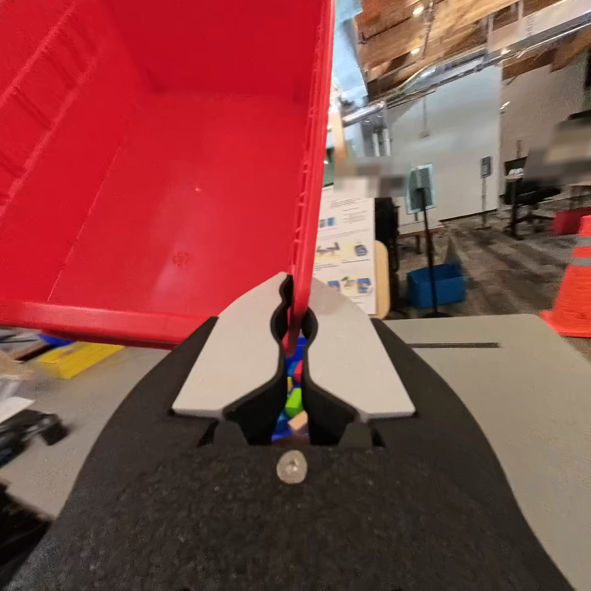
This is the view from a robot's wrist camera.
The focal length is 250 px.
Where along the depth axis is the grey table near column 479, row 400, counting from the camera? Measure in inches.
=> approximately 19.7 in
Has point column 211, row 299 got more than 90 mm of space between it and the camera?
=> yes
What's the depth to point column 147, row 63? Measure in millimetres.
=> approximately 253 mm
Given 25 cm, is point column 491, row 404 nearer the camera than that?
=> no
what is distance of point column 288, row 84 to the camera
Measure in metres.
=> approximately 0.259 m
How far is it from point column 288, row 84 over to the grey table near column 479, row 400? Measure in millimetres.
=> approximately 621 mm
